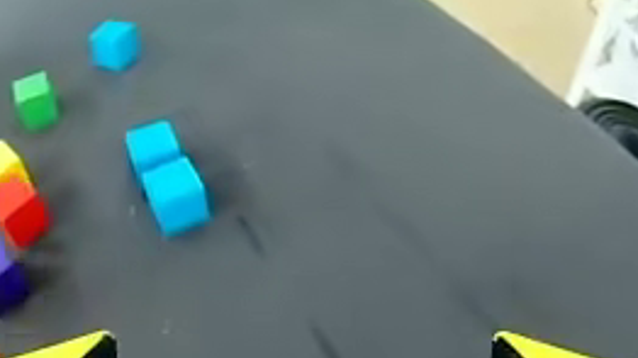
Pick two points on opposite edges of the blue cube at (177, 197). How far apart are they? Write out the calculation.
Physical size ≈ 3.9 cm
Opposite edges: (164, 166), (190, 227)
Size in the image = √((190 − 164)² + (227 − 166)²) = 66 px
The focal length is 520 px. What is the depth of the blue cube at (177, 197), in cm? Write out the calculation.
Depth = focal length × physical size / size in the image = 520 × 3.9 / 66 = 30.7 cm
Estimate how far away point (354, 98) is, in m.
0.40
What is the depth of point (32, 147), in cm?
34.7
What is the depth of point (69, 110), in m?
0.38
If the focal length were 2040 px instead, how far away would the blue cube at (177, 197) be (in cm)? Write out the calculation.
Depth = focal length × physical size / size in the image = 2040 × 3.9 / 66 = 120.5 cm
